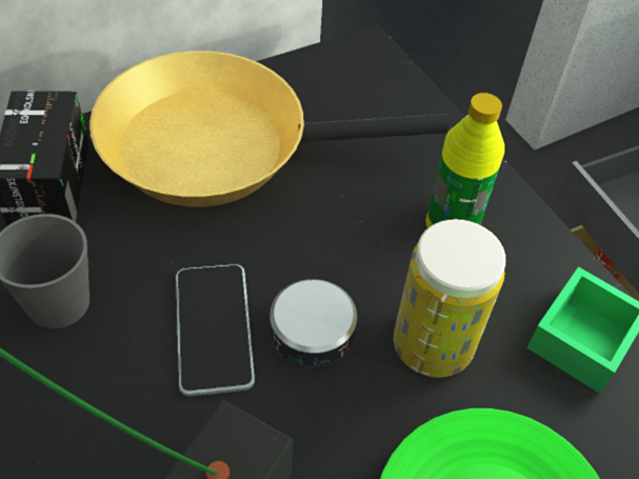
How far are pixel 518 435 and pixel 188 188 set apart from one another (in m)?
0.45

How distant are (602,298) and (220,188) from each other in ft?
1.43

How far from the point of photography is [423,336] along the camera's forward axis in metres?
0.72

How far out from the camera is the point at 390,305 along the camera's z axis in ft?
2.70

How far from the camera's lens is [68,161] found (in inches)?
33.31

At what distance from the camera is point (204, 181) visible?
91.2 cm

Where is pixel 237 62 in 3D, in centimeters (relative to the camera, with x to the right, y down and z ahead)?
(-10.2, -21.9, 99.0)

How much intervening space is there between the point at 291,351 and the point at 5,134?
376mm

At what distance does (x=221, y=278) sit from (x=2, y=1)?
485 mm

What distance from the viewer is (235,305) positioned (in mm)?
805

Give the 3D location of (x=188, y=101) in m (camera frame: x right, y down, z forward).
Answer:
(-0.161, -0.171, 0.993)

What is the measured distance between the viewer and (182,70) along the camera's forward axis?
39.10 inches

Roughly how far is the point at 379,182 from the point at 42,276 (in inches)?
15.04

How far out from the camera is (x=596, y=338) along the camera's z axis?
807mm

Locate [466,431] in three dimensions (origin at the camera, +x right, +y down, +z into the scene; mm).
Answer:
(136, 177, 723)

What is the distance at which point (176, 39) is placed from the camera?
46.73 inches

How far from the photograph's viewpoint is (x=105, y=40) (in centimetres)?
112.8
